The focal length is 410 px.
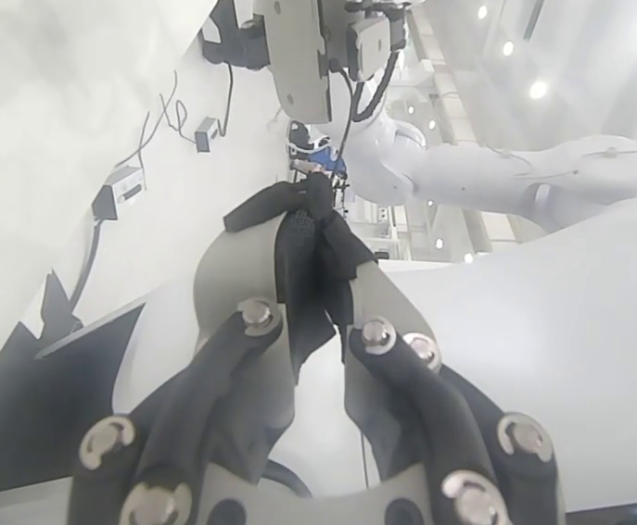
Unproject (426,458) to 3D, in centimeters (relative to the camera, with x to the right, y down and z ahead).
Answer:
(1.8, 3.2, 7.1)

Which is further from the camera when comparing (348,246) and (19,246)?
(19,246)

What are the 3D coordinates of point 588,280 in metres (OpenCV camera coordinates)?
(0.227, 0.013, 0.345)

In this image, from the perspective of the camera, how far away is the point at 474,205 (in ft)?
1.924

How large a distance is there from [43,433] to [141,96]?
0.402 meters

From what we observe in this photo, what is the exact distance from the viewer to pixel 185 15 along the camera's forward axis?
50.0cm

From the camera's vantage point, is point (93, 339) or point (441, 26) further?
point (441, 26)

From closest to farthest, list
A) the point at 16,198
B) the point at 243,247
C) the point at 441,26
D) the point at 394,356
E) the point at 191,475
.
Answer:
the point at 191,475 < the point at 394,356 < the point at 243,247 < the point at 16,198 < the point at 441,26

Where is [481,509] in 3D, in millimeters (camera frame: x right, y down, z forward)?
(23, 34, 61)

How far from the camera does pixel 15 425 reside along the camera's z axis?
532 millimetres

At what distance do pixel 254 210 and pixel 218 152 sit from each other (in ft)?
8.807

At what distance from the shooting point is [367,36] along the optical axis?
0.597 feet

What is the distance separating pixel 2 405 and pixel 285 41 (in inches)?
23.50

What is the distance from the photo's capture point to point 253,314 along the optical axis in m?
0.095

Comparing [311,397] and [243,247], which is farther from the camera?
[311,397]

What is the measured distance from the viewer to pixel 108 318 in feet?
1.807

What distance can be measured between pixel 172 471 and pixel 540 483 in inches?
2.25

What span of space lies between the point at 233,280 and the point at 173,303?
0.981 ft

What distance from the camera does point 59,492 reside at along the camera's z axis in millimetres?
410

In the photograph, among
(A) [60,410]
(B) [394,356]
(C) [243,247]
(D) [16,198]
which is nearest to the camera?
(B) [394,356]

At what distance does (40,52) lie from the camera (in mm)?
267

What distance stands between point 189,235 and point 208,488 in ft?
7.523

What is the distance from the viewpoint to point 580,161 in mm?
490
